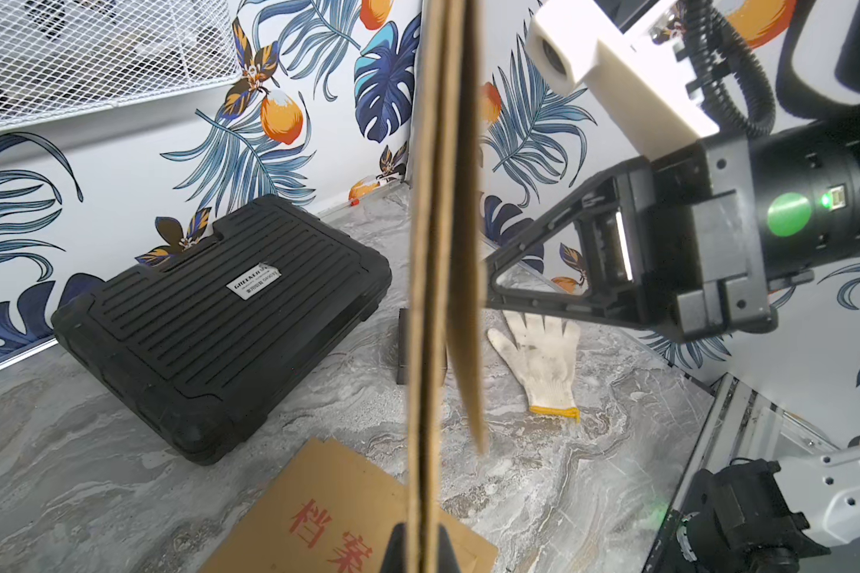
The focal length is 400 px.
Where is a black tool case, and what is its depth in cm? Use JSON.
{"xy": [201, 334], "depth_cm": 48.3}
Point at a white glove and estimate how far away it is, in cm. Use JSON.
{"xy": [543, 356], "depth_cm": 63.0}
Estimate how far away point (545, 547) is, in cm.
45.7
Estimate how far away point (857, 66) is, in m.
0.159
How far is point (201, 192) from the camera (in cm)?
60.4
